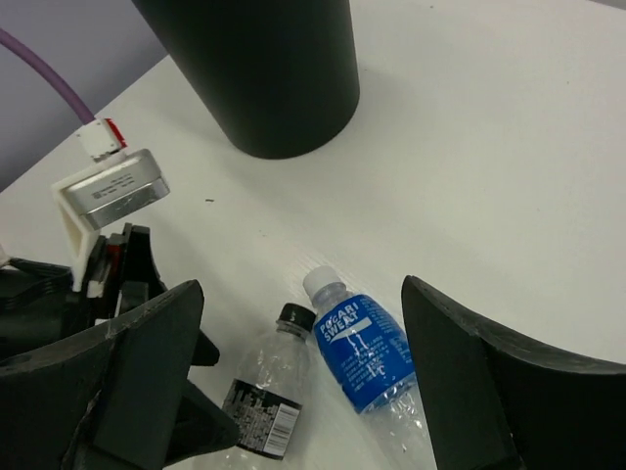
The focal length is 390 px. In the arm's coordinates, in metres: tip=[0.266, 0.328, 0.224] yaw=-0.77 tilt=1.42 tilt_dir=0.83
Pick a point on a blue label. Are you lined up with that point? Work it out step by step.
Blue label: at (364, 347)
Where the gripper would land if lowered vertically: (353, 367)
Error right in the image ≈ 0.009 m
Error up in the image ≈ 0.013 m
Image right, in the arm's axes = (cos(yaw), sin(yaw)) = (cos(-0.77), sin(-0.77)) = (0.718, -0.696)
Image up, in the arm's axes = (-sin(yaw), cos(yaw)) = (0.696, 0.718)
Move = error right × image right + error up × image up = 0.009 × (0.718, -0.696) + 0.013 × (0.696, 0.718) = (0.016, 0.003) m
Target = tip + move = (0.266, 0.328) + (0.016, 0.003) = (0.282, 0.331) m
Length of the move = √(0.016² + 0.003²) = 0.016 m
Lined up (within 0.02 m)? 0.016 < 0.02, so yes
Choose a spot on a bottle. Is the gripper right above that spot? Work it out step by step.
Bottle: at (266, 399)
Where the gripper would land if lowered vertically: (353, 367)
Error right in the image ≈ -0.064 m
Error up in the image ≈ -0.016 m
Image right, in the arm's axes = (cos(yaw), sin(yaw)) = (cos(-0.77), sin(-0.77)) = (0.718, -0.696)
Image up, in the arm's axes = (-sin(yaw), cos(yaw)) = (0.696, 0.718)
Move = error right × image right + error up × image up = -0.064 × (0.718, -0.696) + (-0.016) × (0.696, 0.718) = (-0.057, 0.033) m
Target = tip + move = (0.266, 0.328) + (-0.057, 0.033) = (0.209, 0.361) m
Length of the move = √((-0.057)² + 0.033²) = 0.066 m
Lined up (within 0.02 m)? 0.066 ≥ 0.02, so no
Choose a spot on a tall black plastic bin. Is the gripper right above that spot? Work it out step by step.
Tall black plastic bin: at (270, 64)
Where the gripper would land if lowered vertically: (353, 367)
Error right in the image ≈ -0.044 m
Error up in the image ≈ 0.232 m
Image right, in the arm's axes = (cos(yaw), sin(yaw)) = (cos(-0.77), sin(-0.77)) = (0.718, -0.696)
Image up, in the arm's axes = (-sin(yaw), cos(yaw)) = (0.696, 0.718)
Move = error right × image right + error up × image up = -0.044 × (0.718, -0.696) + 0.232 × (0.696, 0.718) = (0.130, 0.197) m
Target = tip + move = (0.266, 0.328) + (0.130, 0.197) = (0.396, 0.525) m
Length of the move = √(0.130² + 0.197²) = 0.236 m
Lined up (within 0.02 m)? 0.236 ≥ 0.02, so no
